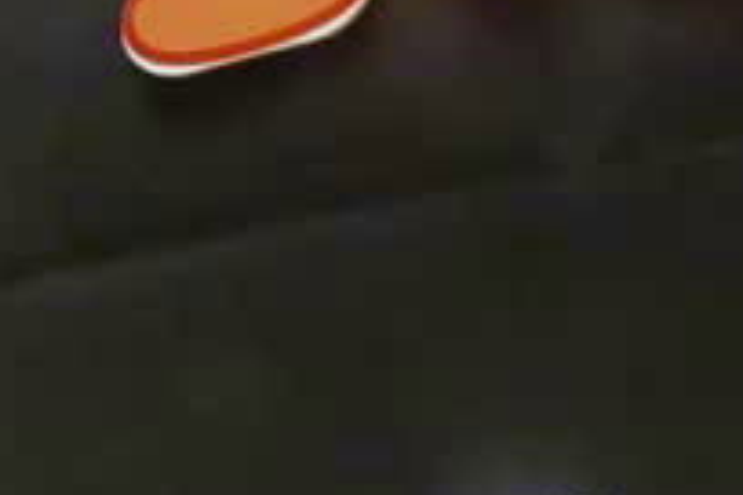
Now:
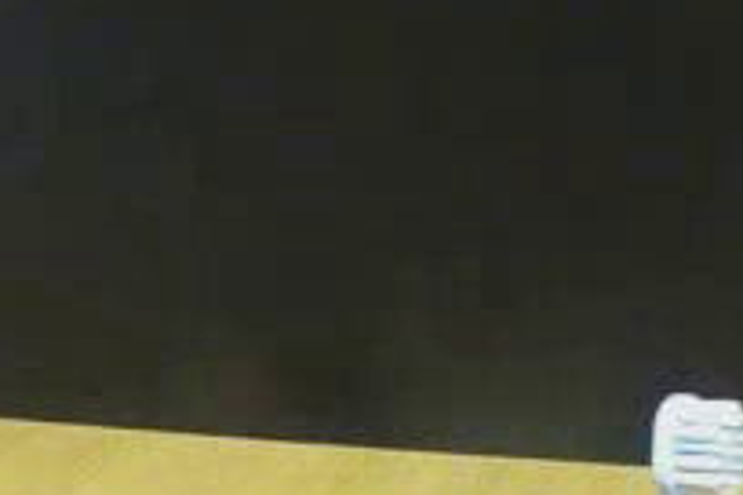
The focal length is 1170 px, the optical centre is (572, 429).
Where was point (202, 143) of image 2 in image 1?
out of view
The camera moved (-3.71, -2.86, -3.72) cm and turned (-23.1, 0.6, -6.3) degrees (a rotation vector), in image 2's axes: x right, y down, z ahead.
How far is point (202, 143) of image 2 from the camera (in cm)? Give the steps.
Same point in image 1: out of view, so can't triangulate
Depth ≈ 50.3 cm
